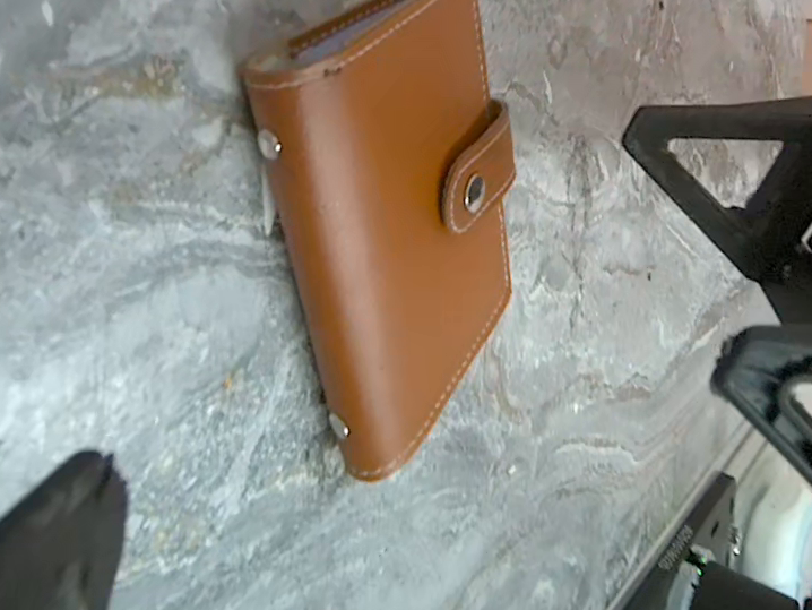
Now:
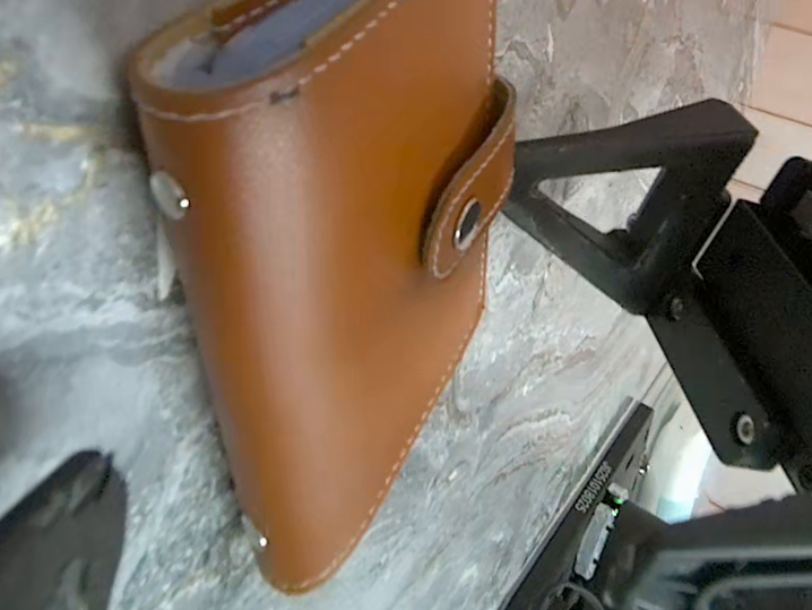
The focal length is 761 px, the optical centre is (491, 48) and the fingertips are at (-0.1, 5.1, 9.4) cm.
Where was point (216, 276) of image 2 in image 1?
[298, 201]
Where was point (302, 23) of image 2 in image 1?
[341, 40]
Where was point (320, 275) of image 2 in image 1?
[365, 203]
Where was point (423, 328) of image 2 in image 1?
[452, 278]
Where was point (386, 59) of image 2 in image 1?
[400, 68]
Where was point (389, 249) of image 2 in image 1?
[416, 202]
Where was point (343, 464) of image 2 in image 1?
[394, 378]
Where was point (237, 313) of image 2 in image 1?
[311, 230]
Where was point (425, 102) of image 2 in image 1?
[433, 103]
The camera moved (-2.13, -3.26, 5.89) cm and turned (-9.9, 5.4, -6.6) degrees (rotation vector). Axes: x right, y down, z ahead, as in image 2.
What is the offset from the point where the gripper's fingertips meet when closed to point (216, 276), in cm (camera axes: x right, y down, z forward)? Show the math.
Match in image 1: (298, 201)
Lens distortion: small
Corrected for the turn = (298, 201) rotated by (9.9, -5.4, 6.6) degrees = (214, 43)
Parallax in y = 43 - 276 = -233 px
Pixels from centre = 43 - 48 = -5 px
Depth = (focal length · move down - pixels from centre · move ahead) / parallax = (761 · (-3.26) - (-5) · 5.89) / (-233) = (-2480.86 - (-29.45)) / (-233) = -2451.41 / (-233) = 10.5 cm
Right of the camera ≈ -3.8 cm
Down from the camera ≈ 2.9 cm
From the fingertips = (right, down, depth) - fingertips = (-3.8, 2.9, 10.5) - (-0.1, 5.1, 9.4) = (-3.7, -2.2, 1.1) cm
Would closing now pinch that exact spot? no
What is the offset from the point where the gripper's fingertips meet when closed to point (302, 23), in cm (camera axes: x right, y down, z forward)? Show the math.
Match in image 1: (341, 40)
Lens distortion: small
Corrected for the turn = (341, 40) rotated by (9.9, -5.4, 6.6) degrees = (271, -117)
Parallax in y = -117 - 23 = -140 px
Pixels from centre = -117 - 48 = -165 px
Depth = (focal length · move down - pixels from centre · move ahead) / parallax = (761 · (-3.26) - (-165) · 5.89) / (-140) = (-2480.86 - (-971.85)) / (-140) = -1509.01 / (-140) = 10.8 cm
Right of the camera = (x - centre x) · depth / focal length = (302 - 491) · 10.8 / 761 = -2.7 cm
Down from the camera = (y - centre y) · depth / focal length = (23 - 48) · 10.8 / 761 = -0.4 cm
From the fingertips = (right, down, depth) - fingertips = (-2.7, -0.4, 10.8) - (-0.1, 5.1, 9.4) = (-2.6, -5.5, 1.4) cm
Would closing now pinch that exact spot? no
